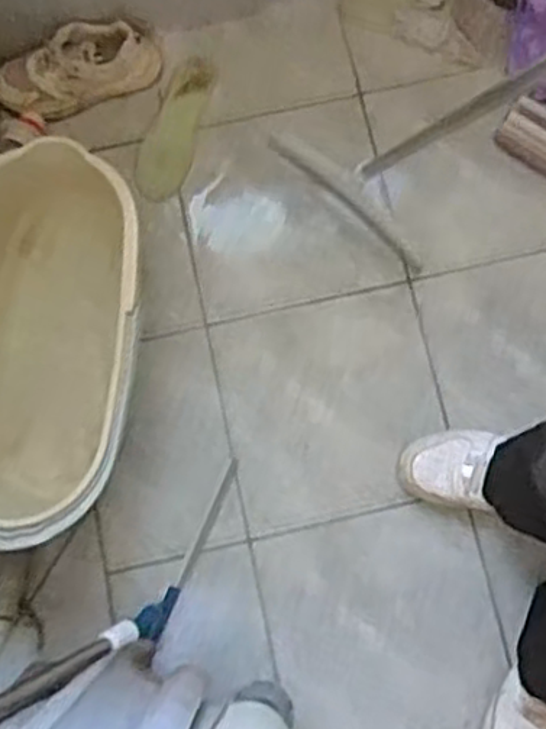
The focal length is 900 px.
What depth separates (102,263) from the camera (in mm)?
1252

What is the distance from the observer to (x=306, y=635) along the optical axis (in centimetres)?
123.5

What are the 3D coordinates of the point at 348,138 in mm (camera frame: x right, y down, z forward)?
(108, -324, 1266)

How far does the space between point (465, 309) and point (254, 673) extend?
1.822ft

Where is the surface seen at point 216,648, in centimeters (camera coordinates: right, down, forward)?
(-7.1, 36.0, 122.3)

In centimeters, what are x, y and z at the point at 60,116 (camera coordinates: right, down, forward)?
(-31.3, -36.3, 130.2)

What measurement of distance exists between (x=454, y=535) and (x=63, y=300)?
24.04 inches

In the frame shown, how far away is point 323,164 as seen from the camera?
127.0 cm

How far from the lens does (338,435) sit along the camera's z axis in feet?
4.052

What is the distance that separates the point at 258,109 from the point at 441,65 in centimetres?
28.3

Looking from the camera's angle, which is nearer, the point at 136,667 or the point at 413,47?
the point at 136,667

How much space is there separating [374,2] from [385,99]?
0.493ft

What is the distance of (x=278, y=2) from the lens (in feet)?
4.295

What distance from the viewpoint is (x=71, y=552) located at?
124.9cm

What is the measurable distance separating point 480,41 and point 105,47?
557 mm

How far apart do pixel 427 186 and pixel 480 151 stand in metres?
0.096

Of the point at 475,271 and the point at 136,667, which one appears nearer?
the point at 136,667

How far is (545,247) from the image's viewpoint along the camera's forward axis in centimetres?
127.0

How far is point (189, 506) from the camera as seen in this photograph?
1252 millimetres

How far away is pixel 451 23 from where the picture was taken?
1.300 meters
